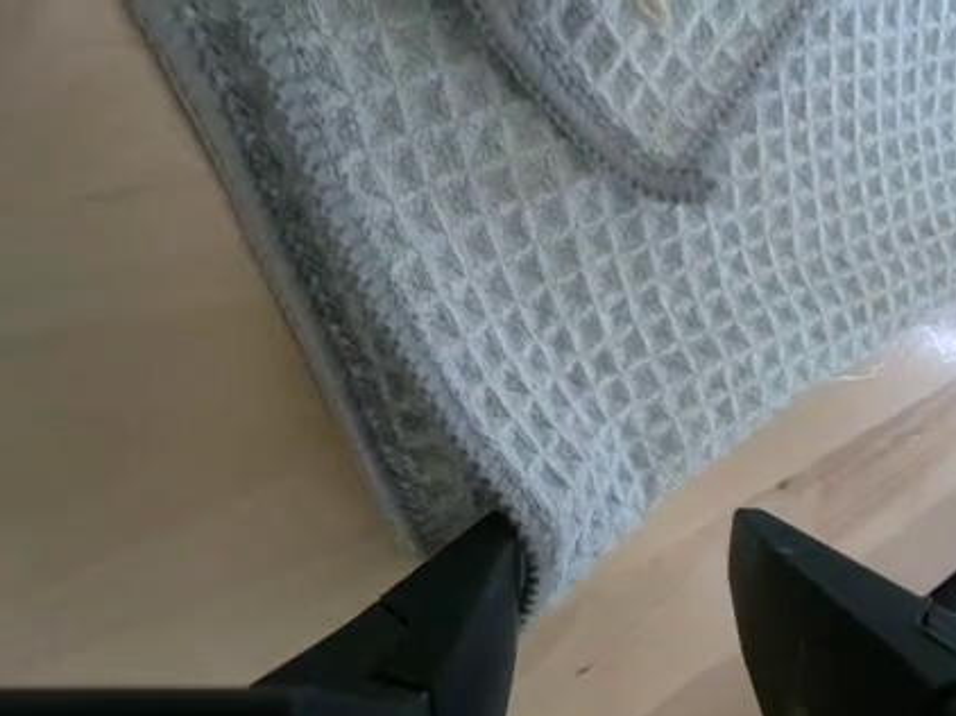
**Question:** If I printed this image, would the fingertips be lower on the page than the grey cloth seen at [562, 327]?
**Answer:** yep

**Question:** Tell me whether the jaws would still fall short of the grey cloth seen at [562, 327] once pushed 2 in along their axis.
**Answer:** nope

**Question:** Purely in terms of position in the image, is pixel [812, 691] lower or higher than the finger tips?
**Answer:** lower

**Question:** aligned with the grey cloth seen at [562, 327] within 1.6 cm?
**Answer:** nope

